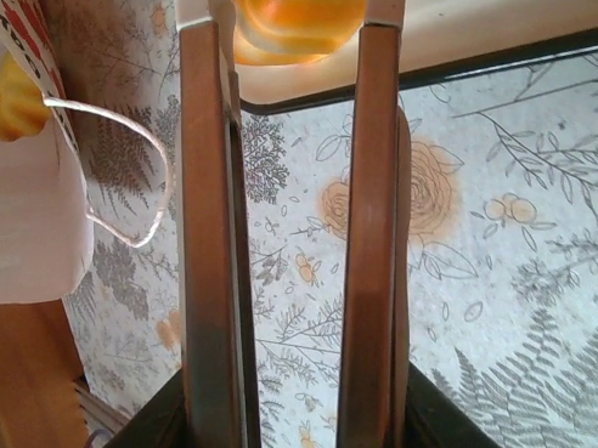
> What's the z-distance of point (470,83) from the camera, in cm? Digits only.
17.3
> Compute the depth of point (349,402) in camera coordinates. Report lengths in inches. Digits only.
3.0
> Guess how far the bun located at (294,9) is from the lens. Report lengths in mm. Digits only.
169
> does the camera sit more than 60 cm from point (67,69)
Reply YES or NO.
NO
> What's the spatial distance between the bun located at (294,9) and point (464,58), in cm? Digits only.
6.2
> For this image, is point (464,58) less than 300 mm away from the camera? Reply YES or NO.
YES
